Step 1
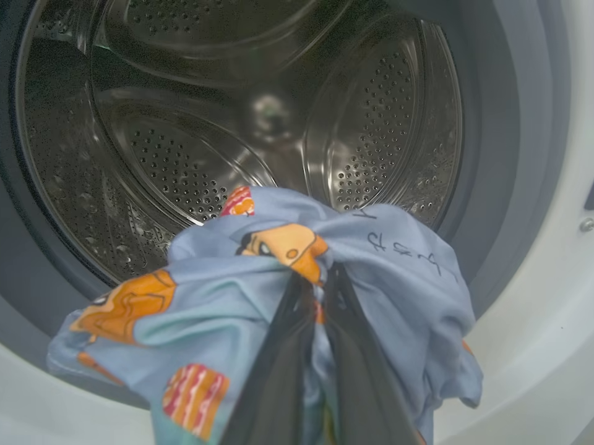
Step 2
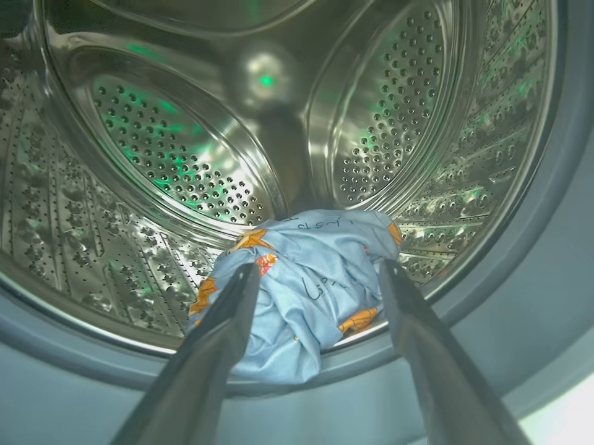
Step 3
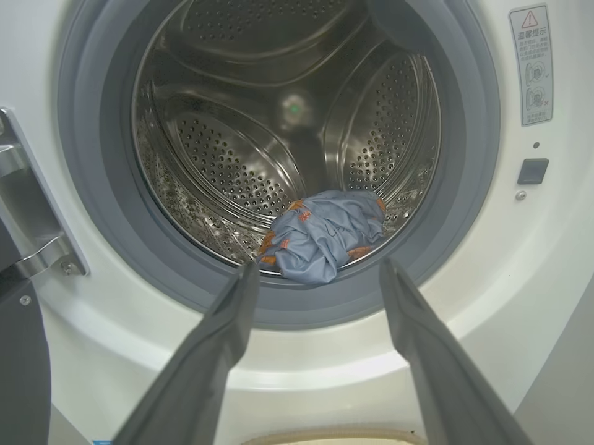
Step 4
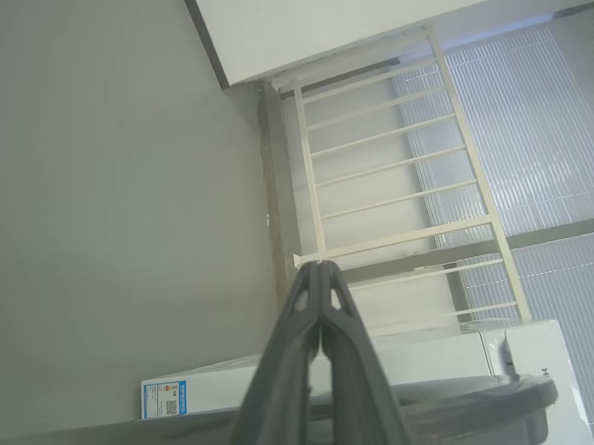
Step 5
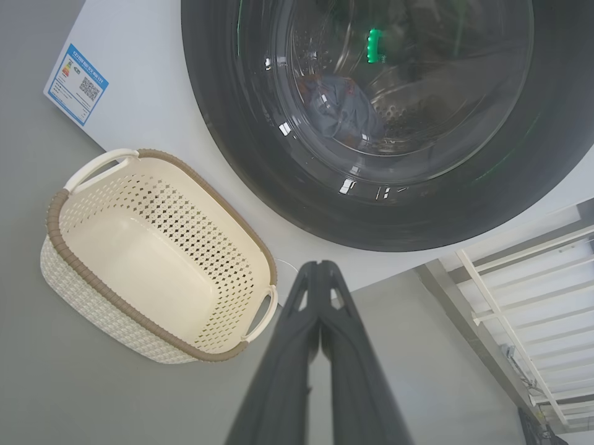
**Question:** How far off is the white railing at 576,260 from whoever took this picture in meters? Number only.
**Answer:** 1.283

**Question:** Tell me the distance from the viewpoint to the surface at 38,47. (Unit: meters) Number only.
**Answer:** 0.542

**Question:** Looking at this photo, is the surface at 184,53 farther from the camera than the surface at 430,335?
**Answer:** No

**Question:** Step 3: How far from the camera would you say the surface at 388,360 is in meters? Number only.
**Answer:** 0.334

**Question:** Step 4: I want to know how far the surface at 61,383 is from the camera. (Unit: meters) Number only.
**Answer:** 0.524

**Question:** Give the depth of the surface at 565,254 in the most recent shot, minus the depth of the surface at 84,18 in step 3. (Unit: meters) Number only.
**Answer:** 1.115

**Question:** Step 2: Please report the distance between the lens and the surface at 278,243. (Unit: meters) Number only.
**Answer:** 0.209

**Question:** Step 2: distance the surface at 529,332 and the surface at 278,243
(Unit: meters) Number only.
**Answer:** 0.147

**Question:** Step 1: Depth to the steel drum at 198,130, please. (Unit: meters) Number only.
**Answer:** 0.439

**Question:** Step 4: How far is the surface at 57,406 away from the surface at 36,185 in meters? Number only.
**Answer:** 0.377

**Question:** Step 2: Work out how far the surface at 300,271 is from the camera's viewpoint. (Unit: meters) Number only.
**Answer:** 0.200

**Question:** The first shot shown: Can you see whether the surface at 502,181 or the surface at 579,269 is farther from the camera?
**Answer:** surface at 579,269

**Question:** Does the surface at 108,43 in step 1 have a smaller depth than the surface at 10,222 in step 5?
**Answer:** Yes

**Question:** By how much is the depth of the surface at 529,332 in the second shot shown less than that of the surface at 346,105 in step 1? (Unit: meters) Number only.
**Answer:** 0.314

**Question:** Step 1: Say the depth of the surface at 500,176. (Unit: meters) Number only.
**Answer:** 0.153

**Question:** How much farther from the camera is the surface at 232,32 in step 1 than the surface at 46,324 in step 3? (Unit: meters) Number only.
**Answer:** 0.082

